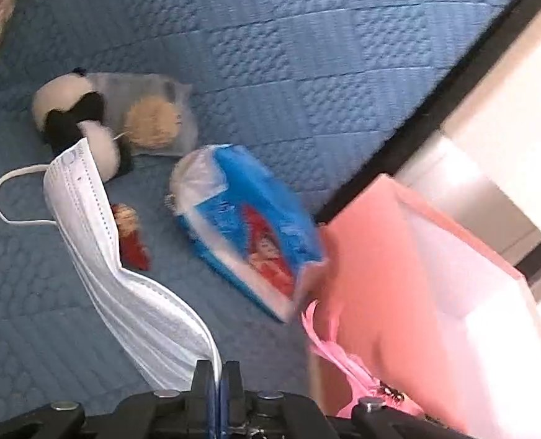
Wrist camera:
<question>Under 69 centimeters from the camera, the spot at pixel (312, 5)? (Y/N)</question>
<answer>Y</answer>
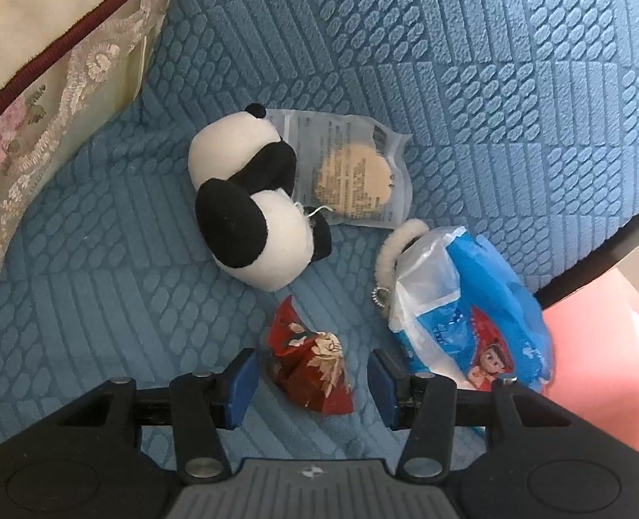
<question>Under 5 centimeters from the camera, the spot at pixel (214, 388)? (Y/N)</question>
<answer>N</answer>
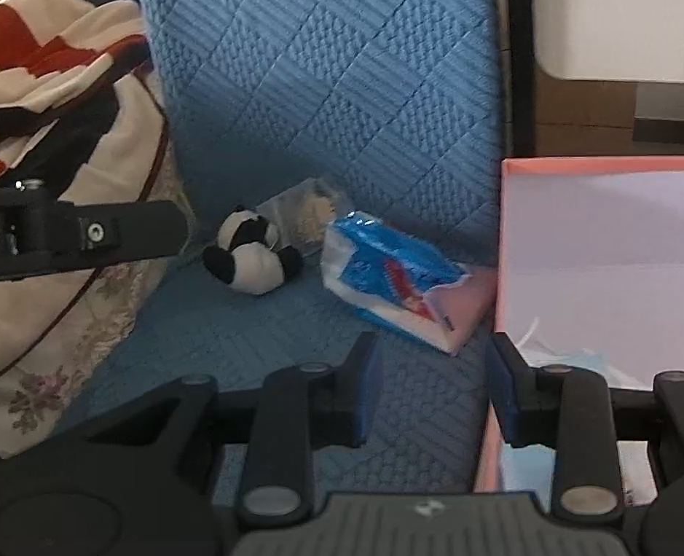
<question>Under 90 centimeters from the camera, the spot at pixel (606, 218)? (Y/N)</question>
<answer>Y</answer>
